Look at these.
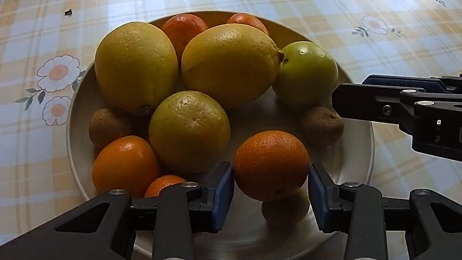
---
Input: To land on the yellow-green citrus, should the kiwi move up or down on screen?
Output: up
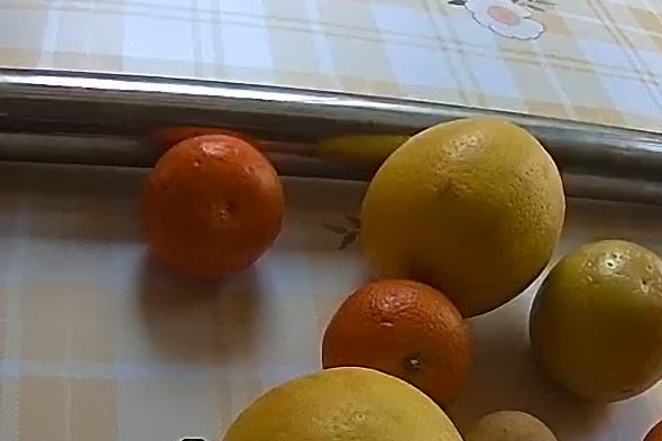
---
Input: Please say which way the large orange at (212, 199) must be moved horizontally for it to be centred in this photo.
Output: right
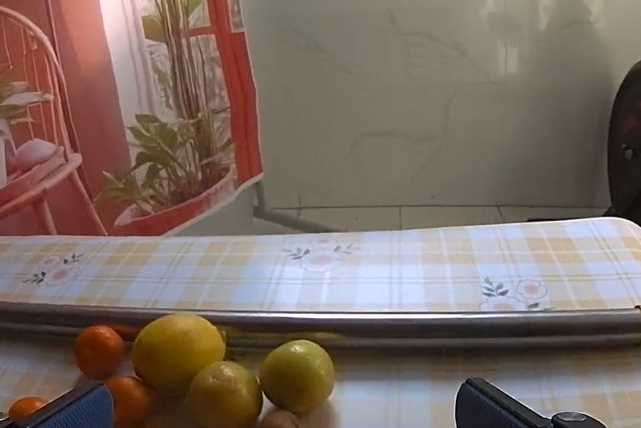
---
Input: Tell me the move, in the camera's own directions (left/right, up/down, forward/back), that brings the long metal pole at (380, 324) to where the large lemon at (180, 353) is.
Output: left 0.134 metres; down 0.016 metres; back 0.024 metres
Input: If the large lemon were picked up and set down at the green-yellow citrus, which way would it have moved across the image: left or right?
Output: right
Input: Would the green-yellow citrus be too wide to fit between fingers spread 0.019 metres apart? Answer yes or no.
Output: yes
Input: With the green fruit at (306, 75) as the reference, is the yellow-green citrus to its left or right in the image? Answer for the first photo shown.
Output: left
